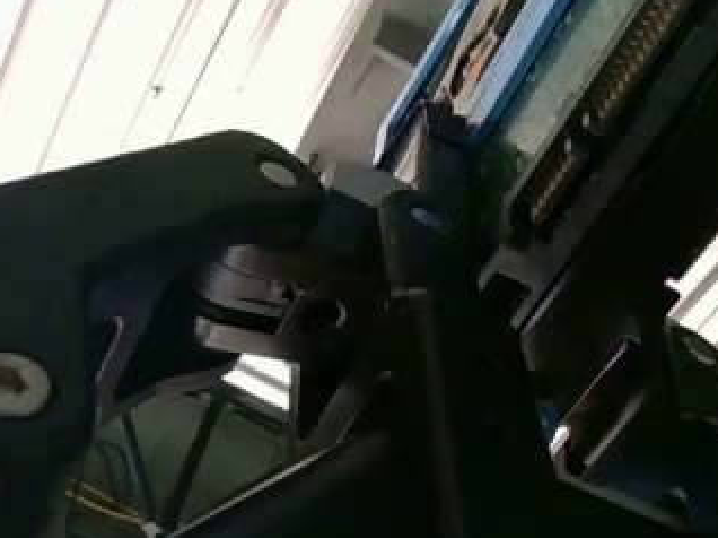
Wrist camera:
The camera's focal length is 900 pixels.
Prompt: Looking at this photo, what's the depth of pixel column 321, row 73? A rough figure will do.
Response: 53 centimeters

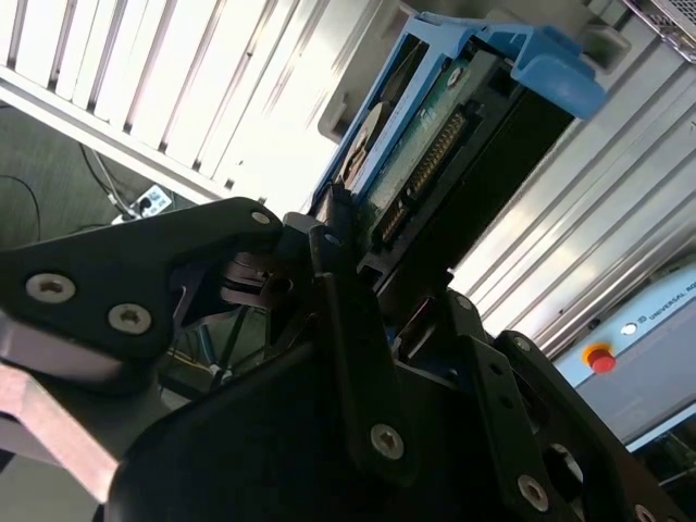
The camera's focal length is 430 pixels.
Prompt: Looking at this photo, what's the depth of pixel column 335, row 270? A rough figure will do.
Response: 10 centimeters

